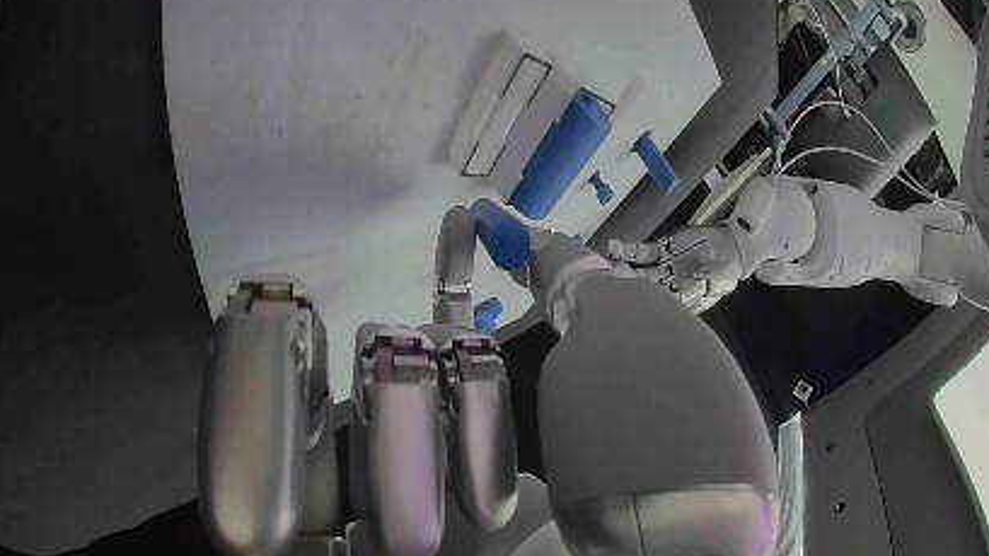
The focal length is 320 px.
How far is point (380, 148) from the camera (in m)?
0.12
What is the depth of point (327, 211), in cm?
12.6
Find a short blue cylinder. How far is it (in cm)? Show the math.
Location: (581, 129)
Edges: (542, 142), (579, 170)
Span in pixels = √((579 - 542)² + (170 - 142)²) = 46 px
Actual span ≈ 2.2 cm
Distance = focal length × actual span / span in pixels = 320 × 2.2 / 46 = 15.3 cm
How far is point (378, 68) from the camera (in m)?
0.09
